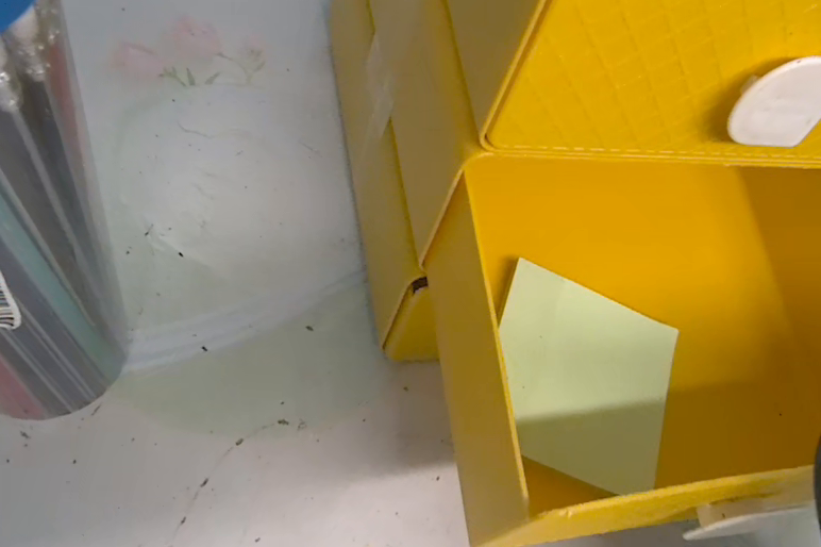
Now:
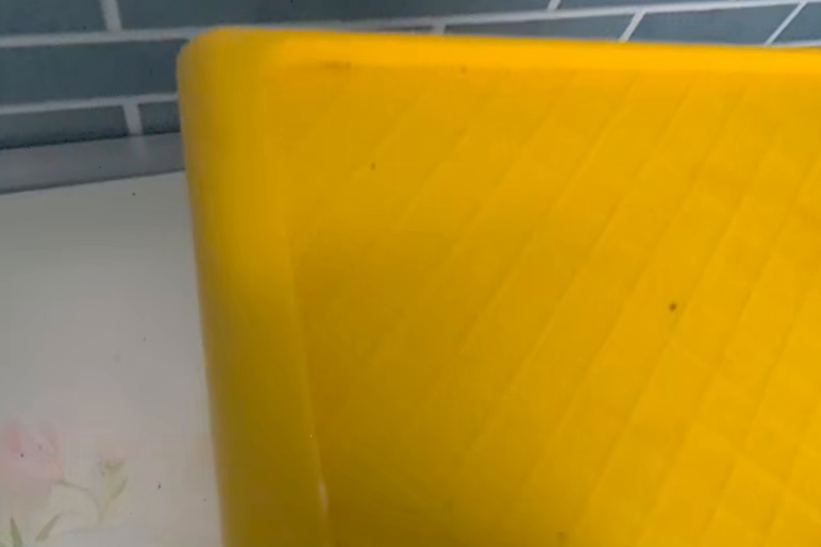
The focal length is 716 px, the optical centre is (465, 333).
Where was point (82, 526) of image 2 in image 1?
[235, 82]
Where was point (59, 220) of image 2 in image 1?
out of view
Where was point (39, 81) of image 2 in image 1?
out of view
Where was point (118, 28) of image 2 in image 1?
out of view
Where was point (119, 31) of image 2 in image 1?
out of view
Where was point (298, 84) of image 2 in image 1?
out of view
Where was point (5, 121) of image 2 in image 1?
out of view
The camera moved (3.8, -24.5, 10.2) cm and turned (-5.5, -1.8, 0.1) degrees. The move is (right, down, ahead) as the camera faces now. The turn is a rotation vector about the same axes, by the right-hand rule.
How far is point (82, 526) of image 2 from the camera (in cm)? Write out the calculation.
Match in image 1: (235, 82)
Lens distortion: small, but non-square pixels can throw off triangulation
Depth by eye ≈ 29.3 cm
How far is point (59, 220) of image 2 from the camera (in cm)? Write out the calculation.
Match in image 1: out of view, so can't triangulate
Depth by eye ≈ 32.9 cm
